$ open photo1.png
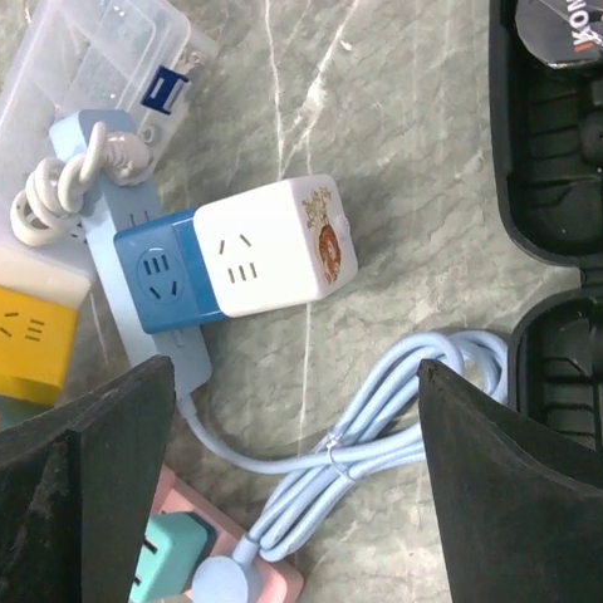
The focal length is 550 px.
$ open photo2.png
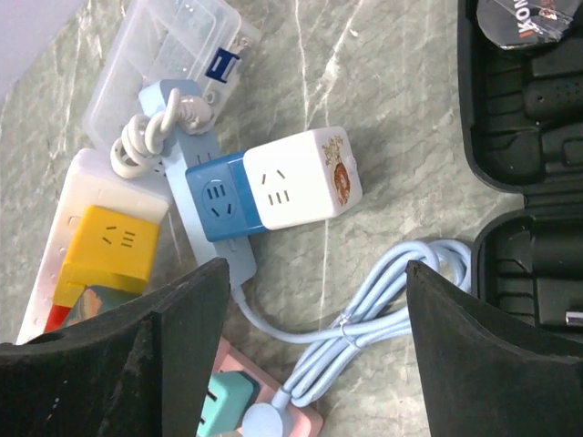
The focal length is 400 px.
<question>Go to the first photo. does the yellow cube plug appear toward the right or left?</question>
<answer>Left</answer>
